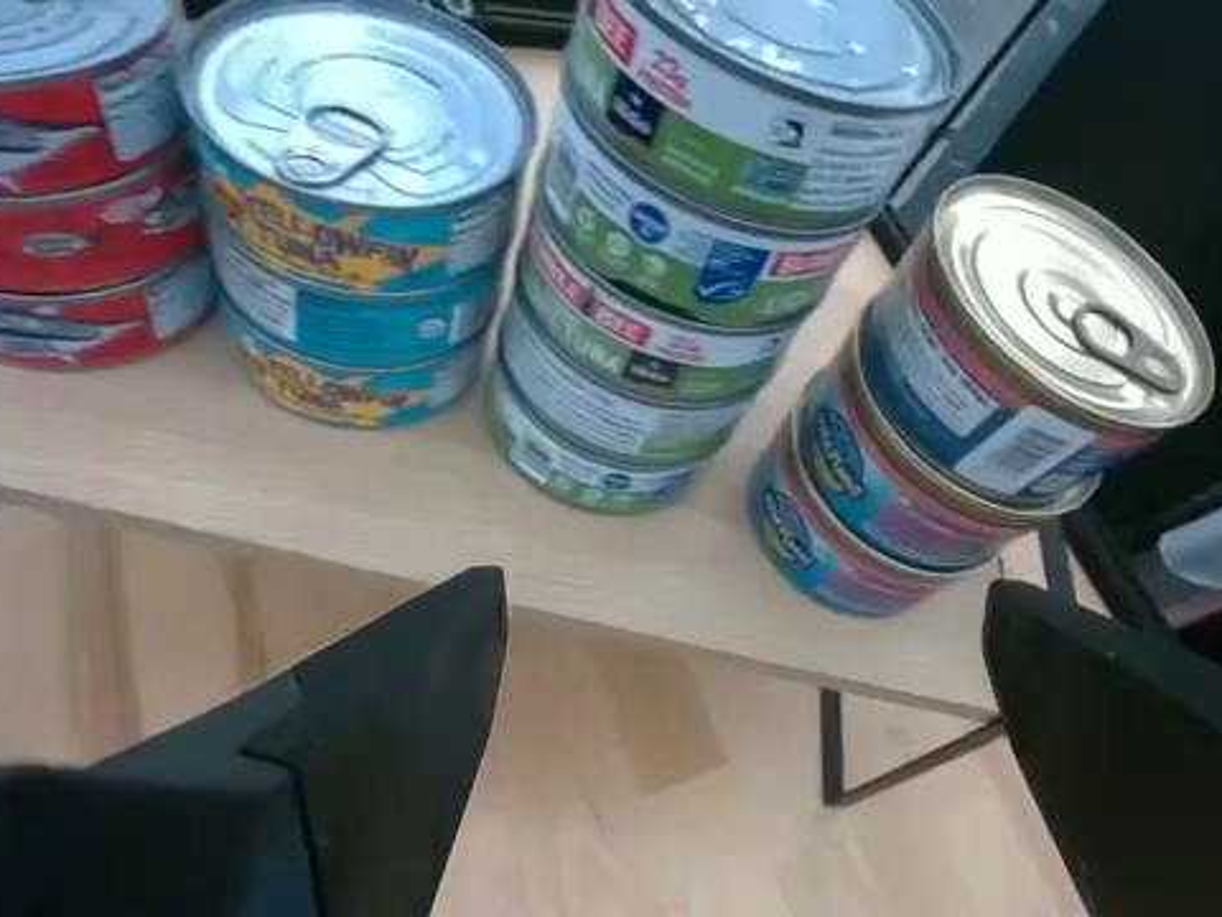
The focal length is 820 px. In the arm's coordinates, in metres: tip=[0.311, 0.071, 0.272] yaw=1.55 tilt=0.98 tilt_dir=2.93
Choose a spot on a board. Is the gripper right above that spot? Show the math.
Board: at (245, 472)
Spot straight below the gripper: (516, 888)
Offset right in the picture ≈ -0.107 m
Offset up in the picture ≈ 0.089 m
Picture right, in the arm's axes = (cos(yaw), sin(yaw)) = (cos(1.55), sin(1.55)) = (0.021, 1.000)
Picture up, in the arm's axes = (-sin(yaw), cos(yaw)) = (-1.000, 0.021)
Move = offset right × picture right + offset up × picture up = -0.107 × (0.021, 1.000) + 0.089 × (-1.000, 0.021) = (-0.091, -0.105) m
Goal = tip + move = (0.311, 0.071) + (-0.091, -0.105) = (0.220, -0.034) m
Distance to move = √((-0.091)² + (-0.105)²) = 0.139 m
Lined up (within 0.02 m)? 0.139 ≥ 0.02, so no
